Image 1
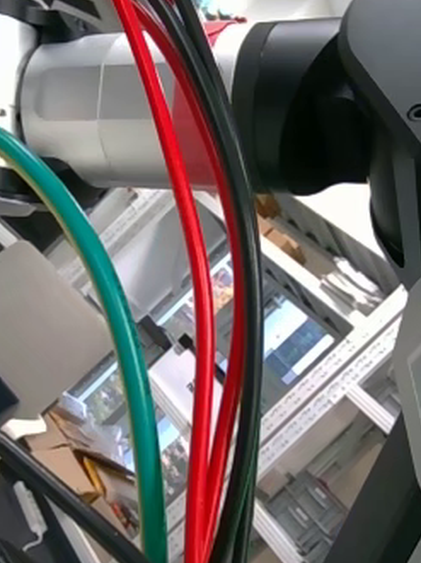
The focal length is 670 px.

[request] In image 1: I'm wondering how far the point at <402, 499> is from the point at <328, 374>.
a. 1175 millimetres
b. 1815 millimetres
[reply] b. 1815 millimetres
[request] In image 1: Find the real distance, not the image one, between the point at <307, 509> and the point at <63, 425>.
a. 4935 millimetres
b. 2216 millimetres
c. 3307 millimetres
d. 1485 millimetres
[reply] d. 1485 millimetres
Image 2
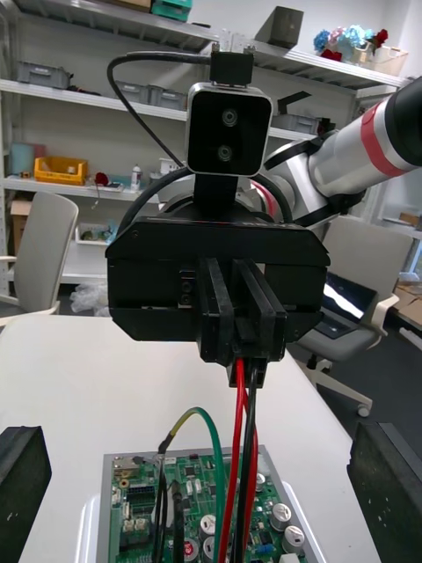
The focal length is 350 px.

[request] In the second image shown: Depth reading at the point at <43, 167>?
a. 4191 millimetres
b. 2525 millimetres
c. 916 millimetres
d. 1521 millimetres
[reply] b. 2525 millimetres
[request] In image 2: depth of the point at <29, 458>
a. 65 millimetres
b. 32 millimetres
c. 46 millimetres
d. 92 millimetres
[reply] d. 92 millimetres
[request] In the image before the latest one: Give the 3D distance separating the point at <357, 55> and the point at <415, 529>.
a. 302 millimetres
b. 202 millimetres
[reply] b. 202 millimetres
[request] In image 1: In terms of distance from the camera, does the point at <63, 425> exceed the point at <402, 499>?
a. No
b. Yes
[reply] b. Yes
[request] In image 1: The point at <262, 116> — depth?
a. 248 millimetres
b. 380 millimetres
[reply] b. 380 millimetres
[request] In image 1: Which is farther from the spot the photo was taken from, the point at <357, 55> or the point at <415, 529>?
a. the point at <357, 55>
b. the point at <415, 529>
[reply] a. the point at <357, 55>
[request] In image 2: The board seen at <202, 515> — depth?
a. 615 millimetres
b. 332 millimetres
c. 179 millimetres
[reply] b. 332 millimetres
